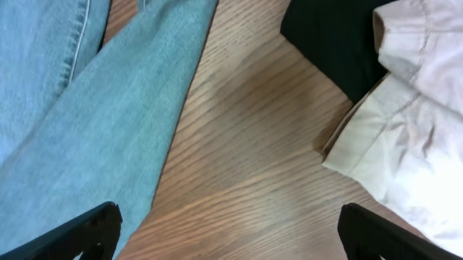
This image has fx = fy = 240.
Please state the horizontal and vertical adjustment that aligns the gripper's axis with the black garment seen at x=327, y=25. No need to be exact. The sideways and vertical offset from the gripper's axis to the black garment seen at x=327, y=25 is 9 centimetres right and 7 centimetres up.
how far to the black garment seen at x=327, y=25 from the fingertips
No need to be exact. The fingertips are 19 centimetres from the black garment seen at x=327, y=25.
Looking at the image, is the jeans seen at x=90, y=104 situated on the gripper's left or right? Left, as far as I can tell.
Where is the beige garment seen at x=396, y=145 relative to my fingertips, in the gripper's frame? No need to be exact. The TCP reaches the beige garment seen at x=396, y=145 after a tool-frame translation of 16 centimetres right, 3 centimetres down and 12 centimetres forward.
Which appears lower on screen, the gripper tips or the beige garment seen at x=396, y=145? The gripper tips are lower in the picture.
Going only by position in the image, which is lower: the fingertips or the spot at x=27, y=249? The spot at x=27, y=249 is lower in the image.
